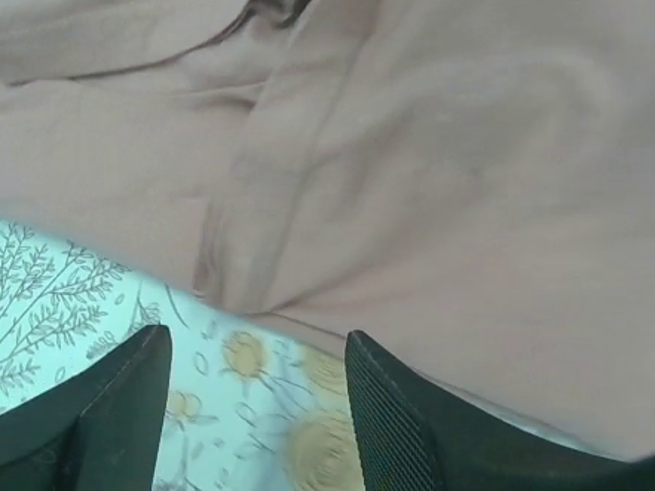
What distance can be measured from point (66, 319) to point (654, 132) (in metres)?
0.255

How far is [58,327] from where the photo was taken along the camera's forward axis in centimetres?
26.4

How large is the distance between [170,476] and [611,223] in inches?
7.95

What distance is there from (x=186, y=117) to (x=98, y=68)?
0.157 ft

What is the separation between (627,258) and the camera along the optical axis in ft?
0.719

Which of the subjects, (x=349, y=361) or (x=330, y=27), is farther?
(x=330, y=27)

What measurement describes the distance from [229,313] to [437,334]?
86 millimetres

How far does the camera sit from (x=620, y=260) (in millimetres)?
220

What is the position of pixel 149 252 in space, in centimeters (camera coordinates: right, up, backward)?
(-8.0, -0.3, -25.4)

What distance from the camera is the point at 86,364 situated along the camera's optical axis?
25.8cm

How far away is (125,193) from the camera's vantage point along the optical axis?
26.2 centimetres

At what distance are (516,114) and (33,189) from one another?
0.215 m

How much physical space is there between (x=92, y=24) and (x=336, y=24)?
0.110 m

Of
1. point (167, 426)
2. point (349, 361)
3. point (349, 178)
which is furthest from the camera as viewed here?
point (167, 426)

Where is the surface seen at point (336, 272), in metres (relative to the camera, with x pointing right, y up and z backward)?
(0.003, -0.011, -0.235)

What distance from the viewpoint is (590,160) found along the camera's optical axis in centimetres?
22.6

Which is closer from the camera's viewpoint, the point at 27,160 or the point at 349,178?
the point at 349,178

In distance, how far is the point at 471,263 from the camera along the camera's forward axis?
230 mm

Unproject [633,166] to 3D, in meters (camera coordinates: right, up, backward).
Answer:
(0.109, 0.028, -0.223)

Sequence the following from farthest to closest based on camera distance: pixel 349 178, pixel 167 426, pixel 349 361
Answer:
pixel 167 426
pixel 349 178
pixel 349 361

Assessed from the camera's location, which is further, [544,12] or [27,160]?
[27,160]

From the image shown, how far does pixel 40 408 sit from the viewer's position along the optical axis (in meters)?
0.086

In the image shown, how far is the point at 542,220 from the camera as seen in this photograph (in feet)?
0.744
